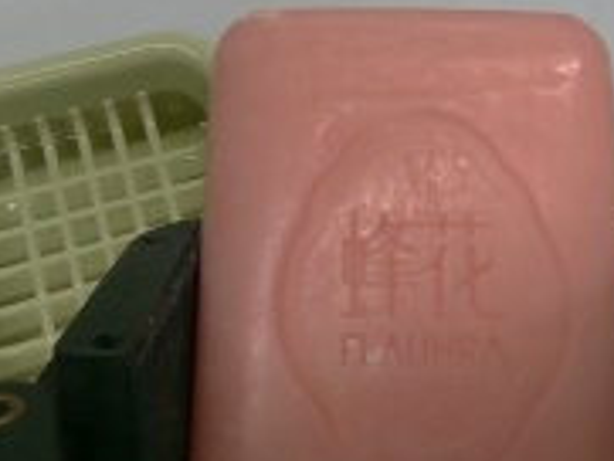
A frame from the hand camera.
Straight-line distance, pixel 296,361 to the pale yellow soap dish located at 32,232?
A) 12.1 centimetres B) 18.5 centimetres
A) 12.1 centimetres
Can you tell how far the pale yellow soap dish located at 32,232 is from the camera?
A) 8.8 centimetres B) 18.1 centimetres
B) 18.1 centimetres
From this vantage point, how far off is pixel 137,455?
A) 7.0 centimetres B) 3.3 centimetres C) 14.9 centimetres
A) 7.0 centimetres
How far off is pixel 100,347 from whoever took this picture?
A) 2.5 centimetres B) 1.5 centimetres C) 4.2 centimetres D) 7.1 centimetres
D) 7.1 centimetres
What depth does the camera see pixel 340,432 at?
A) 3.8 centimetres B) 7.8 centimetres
B) 7.8 centimetres
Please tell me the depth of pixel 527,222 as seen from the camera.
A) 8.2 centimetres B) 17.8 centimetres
A) 8.2 centimetres
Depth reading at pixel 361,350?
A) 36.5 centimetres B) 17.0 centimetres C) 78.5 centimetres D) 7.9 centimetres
D) 7.9 centimetres
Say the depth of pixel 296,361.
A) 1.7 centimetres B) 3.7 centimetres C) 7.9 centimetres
C) 7.9 centimetres
